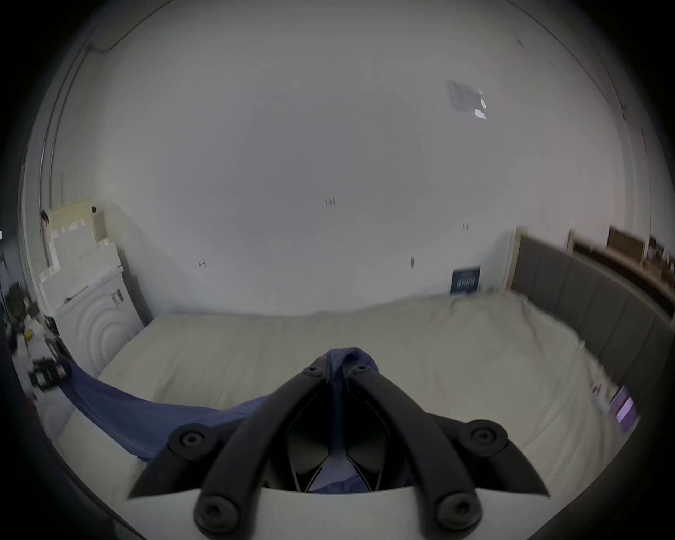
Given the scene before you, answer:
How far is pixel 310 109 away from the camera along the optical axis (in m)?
0.61

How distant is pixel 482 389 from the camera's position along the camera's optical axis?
1.242 feet

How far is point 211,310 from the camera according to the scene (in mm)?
912

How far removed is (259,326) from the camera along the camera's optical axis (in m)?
0.79

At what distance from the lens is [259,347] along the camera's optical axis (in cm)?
66.1

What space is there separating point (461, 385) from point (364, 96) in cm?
104.1

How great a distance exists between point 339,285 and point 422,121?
31.40 inches

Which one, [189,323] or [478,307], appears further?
[189,323]

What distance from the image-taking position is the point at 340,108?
0.61m

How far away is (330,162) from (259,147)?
0.961ft

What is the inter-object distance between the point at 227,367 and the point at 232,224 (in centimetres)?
56.7

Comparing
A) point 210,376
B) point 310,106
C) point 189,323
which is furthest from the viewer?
point 189,323

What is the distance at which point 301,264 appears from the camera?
2.744 ft

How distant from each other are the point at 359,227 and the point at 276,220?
0.34 m

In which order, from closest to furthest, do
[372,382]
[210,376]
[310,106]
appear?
[372,382] → [210,376] → [310,106]

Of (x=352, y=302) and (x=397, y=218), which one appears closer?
(x=397, y=218)

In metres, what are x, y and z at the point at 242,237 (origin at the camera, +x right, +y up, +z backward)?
(-0.406, 0.141, -0.787)

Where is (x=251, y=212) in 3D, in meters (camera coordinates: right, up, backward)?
(-0.354, 0.238, -0.752)

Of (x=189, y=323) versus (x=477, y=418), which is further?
(x=189, y=323)

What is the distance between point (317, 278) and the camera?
2.823ft

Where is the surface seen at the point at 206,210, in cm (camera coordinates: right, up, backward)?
(-58.2, 26.5, -73.6)

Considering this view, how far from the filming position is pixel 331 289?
0.88 meters

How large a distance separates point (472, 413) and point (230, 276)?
102.8 centimetres
